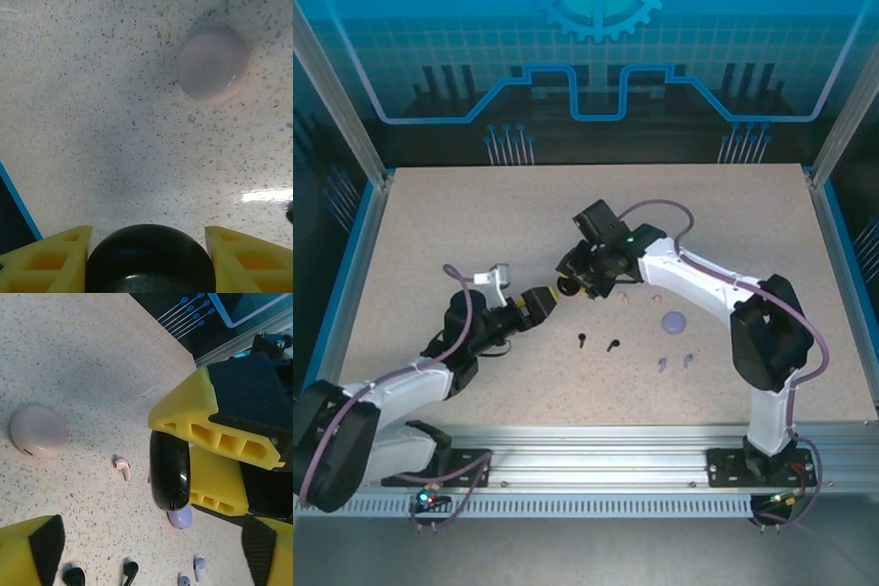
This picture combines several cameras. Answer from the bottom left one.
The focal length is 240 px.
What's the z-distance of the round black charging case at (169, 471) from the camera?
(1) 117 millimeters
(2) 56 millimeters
1

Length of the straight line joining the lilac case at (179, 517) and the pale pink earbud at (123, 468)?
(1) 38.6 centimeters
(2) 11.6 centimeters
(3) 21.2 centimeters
2

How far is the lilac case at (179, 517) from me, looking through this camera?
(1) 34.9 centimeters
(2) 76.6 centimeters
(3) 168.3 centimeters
1

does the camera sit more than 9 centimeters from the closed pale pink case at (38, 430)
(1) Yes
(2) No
1

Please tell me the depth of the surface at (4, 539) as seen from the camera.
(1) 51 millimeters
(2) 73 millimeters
2

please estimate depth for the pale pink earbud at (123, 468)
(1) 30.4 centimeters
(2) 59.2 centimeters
1

